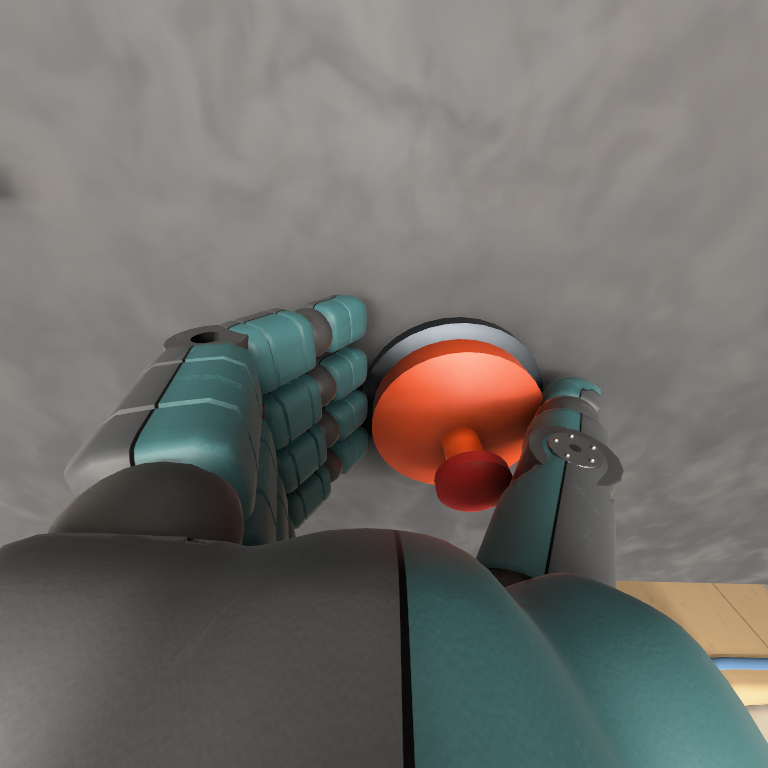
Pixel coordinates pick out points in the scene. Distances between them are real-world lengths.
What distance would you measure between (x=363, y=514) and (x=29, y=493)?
0.29 m

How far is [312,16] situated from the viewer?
10.6cm

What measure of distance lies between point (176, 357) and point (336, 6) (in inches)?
5.47

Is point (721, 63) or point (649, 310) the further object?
point (649, 310)

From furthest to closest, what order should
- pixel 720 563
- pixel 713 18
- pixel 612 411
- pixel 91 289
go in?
pixel 720 563 > pixel 612 411 > pixel 91 289 > pixel 713 18

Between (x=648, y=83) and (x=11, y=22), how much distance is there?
24.6 centimetres

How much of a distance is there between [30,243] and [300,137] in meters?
0.15

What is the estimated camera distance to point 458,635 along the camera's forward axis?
0.02 meters

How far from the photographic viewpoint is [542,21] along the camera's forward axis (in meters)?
0.11

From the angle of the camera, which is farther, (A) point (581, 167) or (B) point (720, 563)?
(B) point (720, 563)

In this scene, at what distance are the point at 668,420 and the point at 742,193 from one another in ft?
0.45

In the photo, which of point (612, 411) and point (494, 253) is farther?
point (612, 411)

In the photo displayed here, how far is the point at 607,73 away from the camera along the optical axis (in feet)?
0.37

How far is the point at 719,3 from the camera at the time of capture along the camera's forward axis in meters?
0.10

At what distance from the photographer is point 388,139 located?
12.5 centimetres

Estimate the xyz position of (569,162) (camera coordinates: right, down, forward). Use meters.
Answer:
(0.083, -0.099, 0.128)

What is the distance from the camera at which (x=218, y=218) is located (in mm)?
141

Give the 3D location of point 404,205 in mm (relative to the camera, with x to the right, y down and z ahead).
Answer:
(10, -85, 137)

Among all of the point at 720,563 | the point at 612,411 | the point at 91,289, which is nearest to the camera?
the point at 91,289

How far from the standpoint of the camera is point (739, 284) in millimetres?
155

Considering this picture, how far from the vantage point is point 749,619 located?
0.43m

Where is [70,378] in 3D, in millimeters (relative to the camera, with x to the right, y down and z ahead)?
(-207, -4, 190)

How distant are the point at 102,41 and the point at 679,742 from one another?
233mm
